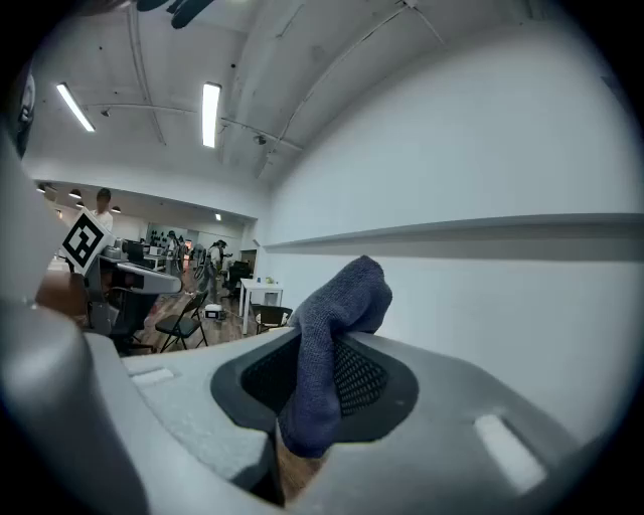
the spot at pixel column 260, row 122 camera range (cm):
172
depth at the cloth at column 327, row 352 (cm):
9
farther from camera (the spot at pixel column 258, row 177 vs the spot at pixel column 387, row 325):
spot at pixel column 258, row 177
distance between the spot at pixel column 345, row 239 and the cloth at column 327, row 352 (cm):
129
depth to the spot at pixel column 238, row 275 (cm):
315
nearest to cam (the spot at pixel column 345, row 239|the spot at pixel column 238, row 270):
spot at pixel column 345, row 239
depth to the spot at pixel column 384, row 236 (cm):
101
